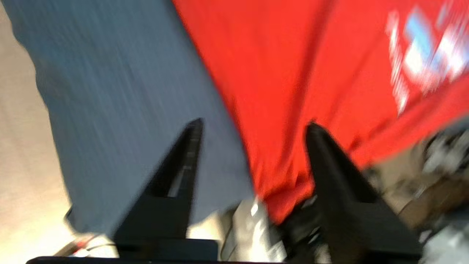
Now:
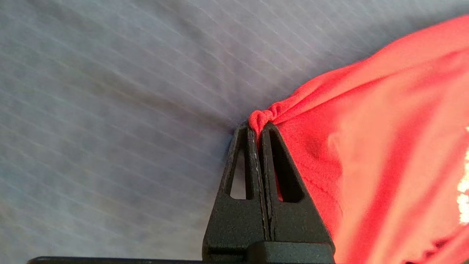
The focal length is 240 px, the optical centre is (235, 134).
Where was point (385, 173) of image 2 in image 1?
[305, 56]
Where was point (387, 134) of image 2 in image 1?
[302, 26]
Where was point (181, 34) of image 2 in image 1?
out of view
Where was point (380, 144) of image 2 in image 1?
[297, 34]
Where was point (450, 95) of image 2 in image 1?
out of view
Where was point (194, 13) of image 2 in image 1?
out of view
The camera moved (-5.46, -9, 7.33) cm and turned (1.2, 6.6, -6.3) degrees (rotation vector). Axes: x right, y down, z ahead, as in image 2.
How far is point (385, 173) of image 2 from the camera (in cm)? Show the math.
Same point in image 1: (305, 56)
Lens distortion: small
With the camera's turn undone = (305, 56) rotated by (-1.2, -6.6, 6.3) degrees = (283, 70)
Shift in y = 70 - 173 = -103 px
Pixels from centre = 70 - 134 = -64 px
Depth = (focal length · move down - pixels from centre · move ahead) / shift = (240 · (-9) - (-64) · 7.33) / (-103) = (-2160 - (-469.12)) / (-103) = -1690.88 / (-103) = 16.4 cm
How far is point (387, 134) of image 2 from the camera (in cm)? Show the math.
Same point in image 1: (302, 26)
Lens distortion: small
With the camera's turn undone = (302, 26) rotated by (-1.2, -6.6, 6.3) degrees = (283, 41)
Shift in x = 283 - 387 = -104 px
Pixels from centre = 283 - 235 = 48 px
Depth = (focal length · move right - pixels from centre · move ahead) / shift = (240 · (-5.46) - 48 · 7.33) / (-104) = (-1310.4 - 351.84) / (-104) = -1662.24 / (-104) = 16.0 cm
